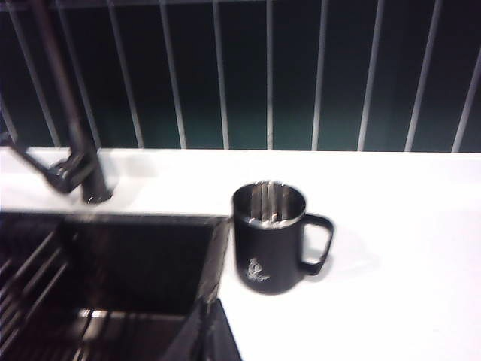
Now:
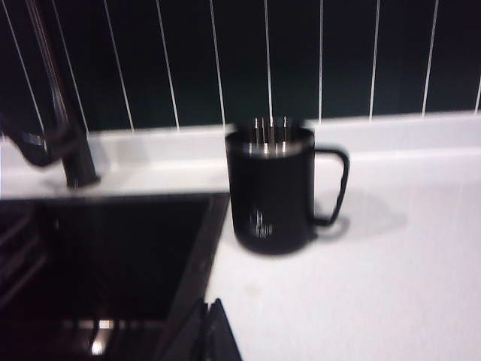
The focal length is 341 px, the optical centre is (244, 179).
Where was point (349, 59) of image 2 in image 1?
[345, 99]
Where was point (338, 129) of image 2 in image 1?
[330, 159]
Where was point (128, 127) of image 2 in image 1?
[138, 146]
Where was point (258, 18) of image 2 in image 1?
[264, 58]
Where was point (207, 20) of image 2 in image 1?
[215, 56]
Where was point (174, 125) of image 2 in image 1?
[180, 145]
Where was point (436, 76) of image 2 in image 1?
[422, 119]
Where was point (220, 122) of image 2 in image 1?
[222, 148]
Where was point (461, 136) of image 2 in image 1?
[439, 172]
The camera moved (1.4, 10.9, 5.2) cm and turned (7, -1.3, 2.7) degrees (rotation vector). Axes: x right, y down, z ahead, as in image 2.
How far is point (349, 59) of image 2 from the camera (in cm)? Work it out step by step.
Match in image 1: (345, 99)
Lens distortion: small
Without the rotation = (345, 99) rotated by (-7, 1.3, -2.7) degrees = (348, 137)
Parallax in y = 137 - 59 = 78 px
Pixels from centre = 137 - 179 = -42 px
Depth = (focal length * move down - pixels from centre * move ahead) / parallax = (341 * 10.9 - (-42) * 5.2) / 78 = (3716.9 - (-218.4)) / 78 = 3935.3 / 78 = 50.5 cm
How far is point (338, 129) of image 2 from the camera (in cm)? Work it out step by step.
Match in image 1: (330, 159)
Lens distortion: small
Without the rotation = (330, 159) rotated by (-7, 1.3, -2.7) degrees = (338, 196)
Parallax in y = 196 - 129 = 67 px
Pixels from centre = 196 - 179 = 17 px
Depth = (focal length * move down - pixels from centre * move ahead) / parallax = (341 * 10.9 - 17 * 5.2) / 67 = (3716.9 - 88.4) / 67 = 3628.5 / 67 = 54.2 cm
